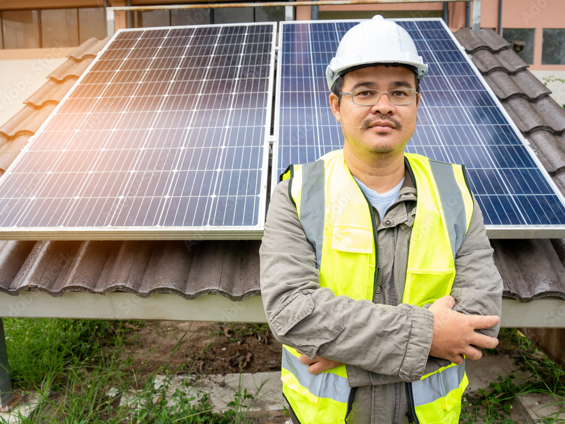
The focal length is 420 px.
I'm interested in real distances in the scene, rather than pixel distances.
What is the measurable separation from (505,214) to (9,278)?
3.71 m

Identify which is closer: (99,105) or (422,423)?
(422,423)

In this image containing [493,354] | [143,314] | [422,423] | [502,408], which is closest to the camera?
[422,423]

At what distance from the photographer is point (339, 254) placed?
73.3 inches

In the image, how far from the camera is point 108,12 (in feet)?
18.6

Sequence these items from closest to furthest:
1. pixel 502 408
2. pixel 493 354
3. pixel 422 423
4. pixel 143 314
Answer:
pixel 422 423 < pixel 143 314 < pixel 502 408 < pixel 493 354

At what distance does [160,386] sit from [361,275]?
3122 mm

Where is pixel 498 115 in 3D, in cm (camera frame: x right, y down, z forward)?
(195, -87, 379)

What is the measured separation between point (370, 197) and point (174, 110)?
2.58 m

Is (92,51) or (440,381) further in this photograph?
(92,51)

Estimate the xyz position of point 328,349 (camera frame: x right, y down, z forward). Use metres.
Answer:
(0.19, 0.57, 1.73)

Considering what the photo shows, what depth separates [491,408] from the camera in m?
4.02

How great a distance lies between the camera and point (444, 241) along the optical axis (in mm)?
1908

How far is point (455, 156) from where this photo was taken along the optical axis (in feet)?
11.0

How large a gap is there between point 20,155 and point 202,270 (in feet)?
6.20

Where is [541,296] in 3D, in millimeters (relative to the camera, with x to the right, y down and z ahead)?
(1815, 592, 2955)

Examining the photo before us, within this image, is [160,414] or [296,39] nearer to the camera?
[160,414]

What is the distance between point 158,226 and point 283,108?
1.67 metres

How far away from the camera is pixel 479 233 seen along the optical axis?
6.51 feet

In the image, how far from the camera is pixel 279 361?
5039 mm

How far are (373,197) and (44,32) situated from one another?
472 inches

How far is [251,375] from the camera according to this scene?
4588 millimetres

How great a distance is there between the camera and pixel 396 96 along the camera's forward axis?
191cm
